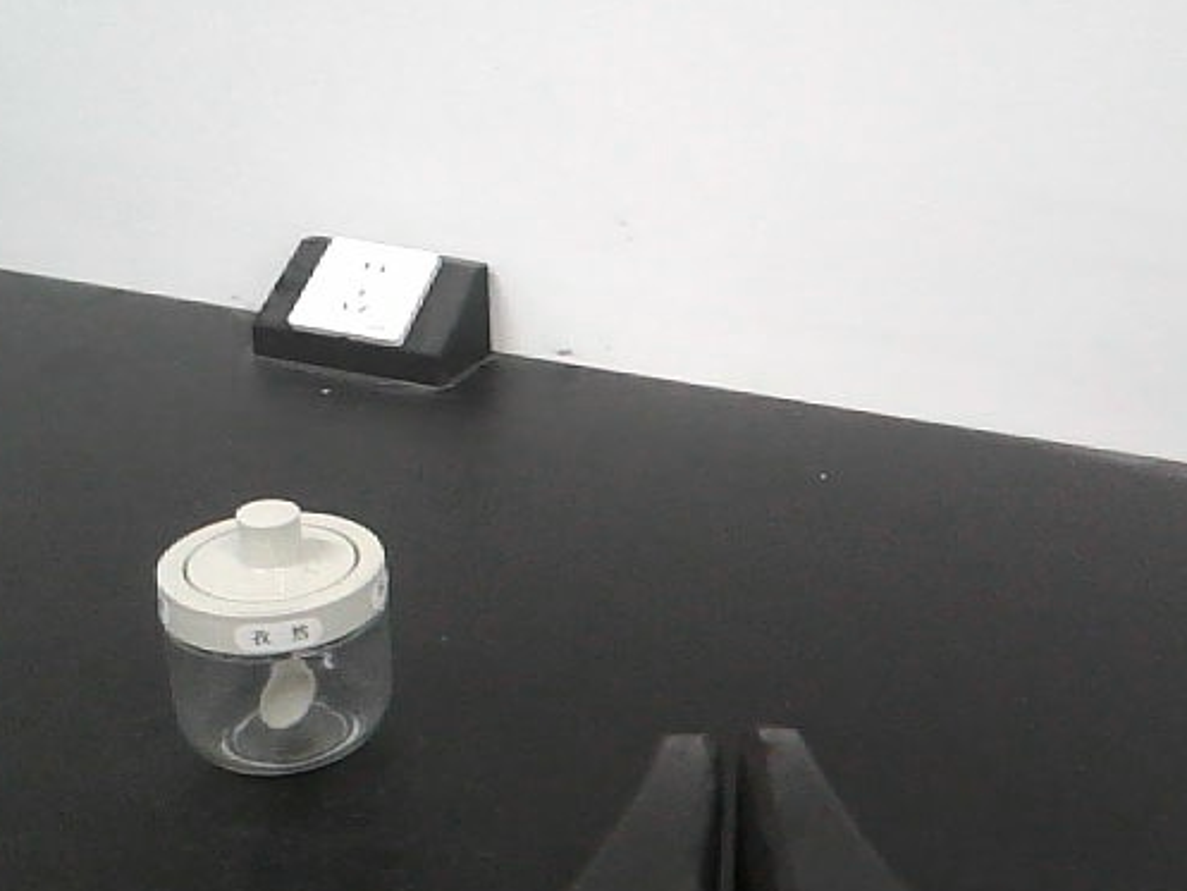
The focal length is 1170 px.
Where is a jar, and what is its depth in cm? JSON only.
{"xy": [275, 593], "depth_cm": 42.1}
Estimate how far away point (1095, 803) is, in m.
0.483
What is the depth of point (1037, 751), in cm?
51.0
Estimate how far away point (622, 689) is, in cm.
52.1
